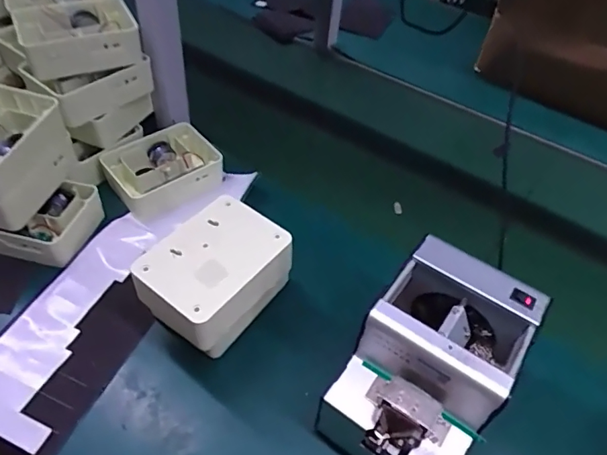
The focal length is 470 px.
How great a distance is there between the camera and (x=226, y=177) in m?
0.704

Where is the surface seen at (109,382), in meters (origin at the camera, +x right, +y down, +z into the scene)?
(-0.202, 0.161, 0.493)

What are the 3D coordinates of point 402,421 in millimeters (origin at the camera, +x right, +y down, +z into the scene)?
(83, 161, 394)

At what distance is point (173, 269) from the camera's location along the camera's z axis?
0.462 meters

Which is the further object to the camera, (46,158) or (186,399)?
(46,158)

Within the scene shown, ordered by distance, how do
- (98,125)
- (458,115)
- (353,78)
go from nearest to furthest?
1. (98,125)
2. (353,78)
3. (458,115)

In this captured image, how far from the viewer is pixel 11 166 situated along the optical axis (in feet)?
1.753

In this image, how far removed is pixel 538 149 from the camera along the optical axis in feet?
2.711

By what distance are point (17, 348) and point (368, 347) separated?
369mm

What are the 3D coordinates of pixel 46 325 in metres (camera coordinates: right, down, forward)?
(-0.285, 0.109, 0.526)

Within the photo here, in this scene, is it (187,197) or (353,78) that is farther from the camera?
(353,78)

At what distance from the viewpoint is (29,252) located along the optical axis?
1.867 ft

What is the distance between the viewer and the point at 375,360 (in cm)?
42.8

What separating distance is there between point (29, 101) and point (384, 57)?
740 mm

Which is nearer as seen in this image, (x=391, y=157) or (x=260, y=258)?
(x=260, y=258)

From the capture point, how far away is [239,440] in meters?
0.469

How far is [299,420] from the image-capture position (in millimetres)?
482

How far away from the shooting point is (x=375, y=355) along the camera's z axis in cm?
42.4

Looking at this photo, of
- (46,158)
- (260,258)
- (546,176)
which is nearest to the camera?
(260,258)

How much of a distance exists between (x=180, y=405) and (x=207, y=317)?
12.5 cm

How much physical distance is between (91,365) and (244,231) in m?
0.218

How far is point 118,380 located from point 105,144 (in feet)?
1.111

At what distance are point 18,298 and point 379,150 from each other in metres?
0.613
